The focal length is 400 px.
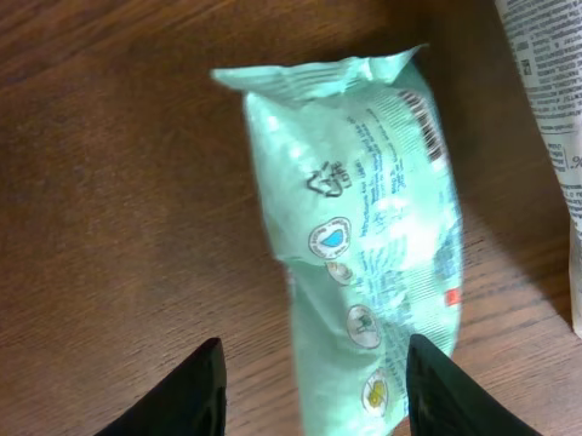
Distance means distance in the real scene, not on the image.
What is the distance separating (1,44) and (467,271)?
0.187 metres

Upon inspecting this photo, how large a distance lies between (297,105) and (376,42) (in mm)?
53

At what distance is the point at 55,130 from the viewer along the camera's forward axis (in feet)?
0.469

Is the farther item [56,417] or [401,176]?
[56,417]

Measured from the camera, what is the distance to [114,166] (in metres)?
0.147

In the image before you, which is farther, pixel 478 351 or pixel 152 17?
pixel 478 351

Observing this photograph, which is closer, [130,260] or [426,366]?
[426,366]

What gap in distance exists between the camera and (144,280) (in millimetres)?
160

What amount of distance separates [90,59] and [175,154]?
0.040 m

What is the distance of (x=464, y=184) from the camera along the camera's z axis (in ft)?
0.482

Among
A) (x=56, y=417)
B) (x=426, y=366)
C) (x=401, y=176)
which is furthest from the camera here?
(x=56, y=417)

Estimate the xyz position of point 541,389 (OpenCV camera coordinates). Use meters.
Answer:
(0.118, 0.081, 0.175)

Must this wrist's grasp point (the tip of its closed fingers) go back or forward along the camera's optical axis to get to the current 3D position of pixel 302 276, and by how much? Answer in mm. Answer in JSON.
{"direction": "forward", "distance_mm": 19}

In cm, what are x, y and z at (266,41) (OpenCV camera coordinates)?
(-0.8, -5.9, 13.3)

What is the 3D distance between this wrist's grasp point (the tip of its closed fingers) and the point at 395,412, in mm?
43

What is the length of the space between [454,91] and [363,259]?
0.074m

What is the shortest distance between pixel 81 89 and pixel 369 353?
128 mm

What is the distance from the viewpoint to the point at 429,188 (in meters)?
0.110

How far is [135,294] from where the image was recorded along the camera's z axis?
0.532 ft

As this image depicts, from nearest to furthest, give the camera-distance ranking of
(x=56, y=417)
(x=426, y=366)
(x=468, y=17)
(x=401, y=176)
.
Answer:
(x=426, y=366) < (x=401, y=176) < (x=468, y=17) < (x=56, y=417)

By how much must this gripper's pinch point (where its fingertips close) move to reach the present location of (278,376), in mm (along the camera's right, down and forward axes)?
(-11, 36, 78)

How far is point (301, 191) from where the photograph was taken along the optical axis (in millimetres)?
95

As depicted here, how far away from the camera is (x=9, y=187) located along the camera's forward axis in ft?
0.490

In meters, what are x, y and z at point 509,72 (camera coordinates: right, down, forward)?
(0.078, -0.052, 0.134)

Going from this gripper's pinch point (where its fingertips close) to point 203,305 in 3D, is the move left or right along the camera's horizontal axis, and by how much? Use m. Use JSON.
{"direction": "left", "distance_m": 0.042}

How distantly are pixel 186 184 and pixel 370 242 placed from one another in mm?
76

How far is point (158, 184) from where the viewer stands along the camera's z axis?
148 millimetres
